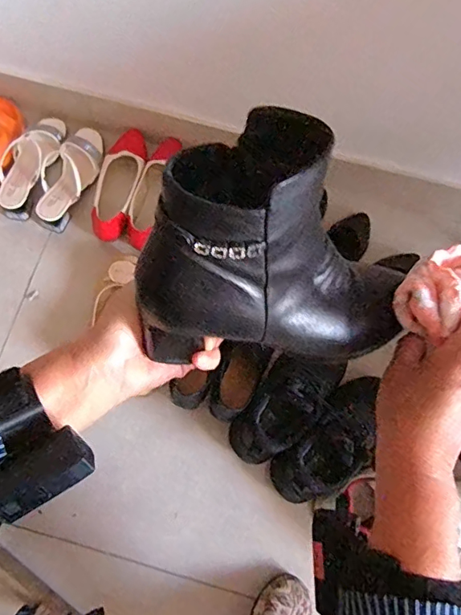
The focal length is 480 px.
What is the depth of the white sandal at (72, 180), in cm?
96.5
